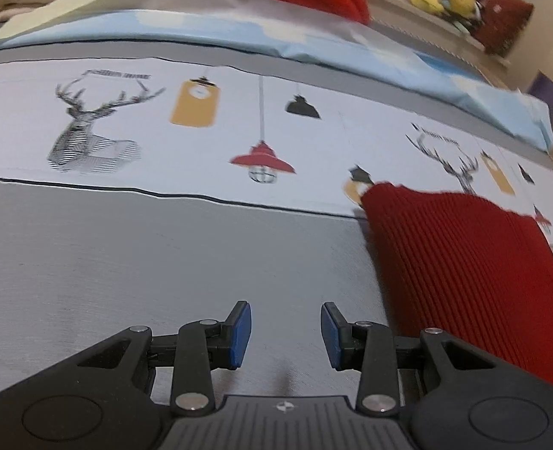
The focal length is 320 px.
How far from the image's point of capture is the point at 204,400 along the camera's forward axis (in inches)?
2.39

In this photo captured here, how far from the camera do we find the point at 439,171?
1.611 feet

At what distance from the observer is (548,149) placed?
810 mm

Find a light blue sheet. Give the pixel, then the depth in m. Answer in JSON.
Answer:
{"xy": [253, 39], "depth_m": 0.603}

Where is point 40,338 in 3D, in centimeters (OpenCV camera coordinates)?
(-19.9, 9.4, 20.0)

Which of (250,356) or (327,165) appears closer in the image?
(250,356)

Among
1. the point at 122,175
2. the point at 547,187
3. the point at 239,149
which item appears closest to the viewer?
the point at 122,175

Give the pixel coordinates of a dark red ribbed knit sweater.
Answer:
[467, 270]

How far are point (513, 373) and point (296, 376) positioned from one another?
8.22 inches

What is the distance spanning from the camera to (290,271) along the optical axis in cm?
30.3

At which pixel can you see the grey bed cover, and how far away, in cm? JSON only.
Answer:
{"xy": [125, 254], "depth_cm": 27.0}

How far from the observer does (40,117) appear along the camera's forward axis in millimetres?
346

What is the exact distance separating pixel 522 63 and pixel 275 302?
1.732 metres

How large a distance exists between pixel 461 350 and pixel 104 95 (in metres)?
0.510

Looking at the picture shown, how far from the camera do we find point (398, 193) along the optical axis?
0.336 metres

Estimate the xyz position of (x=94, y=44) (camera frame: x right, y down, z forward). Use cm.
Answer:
(-37.9, -37.5, 50.0)

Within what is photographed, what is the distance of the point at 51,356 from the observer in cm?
19.5

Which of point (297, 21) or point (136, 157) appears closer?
point (136, 157)

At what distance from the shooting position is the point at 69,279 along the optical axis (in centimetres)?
23.9

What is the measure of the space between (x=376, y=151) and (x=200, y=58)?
1.194 feet
